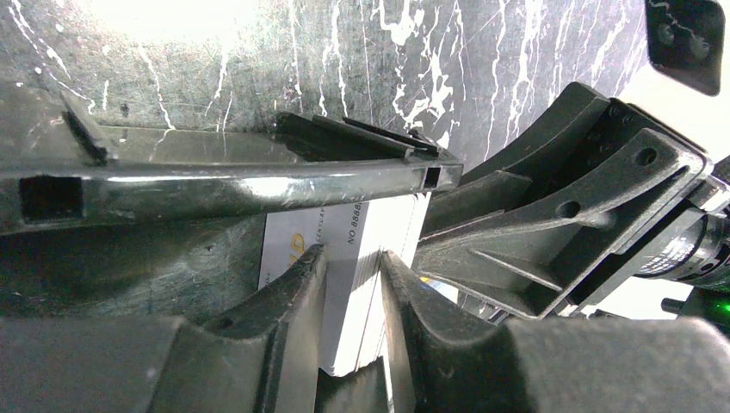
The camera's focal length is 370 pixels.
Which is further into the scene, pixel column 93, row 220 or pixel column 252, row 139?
pixel column 252, row 139
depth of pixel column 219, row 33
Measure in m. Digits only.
0.131
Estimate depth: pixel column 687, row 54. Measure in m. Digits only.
0.152
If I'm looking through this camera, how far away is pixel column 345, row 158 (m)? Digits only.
0.130
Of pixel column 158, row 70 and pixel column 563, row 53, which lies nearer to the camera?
pixel column 158, row 70
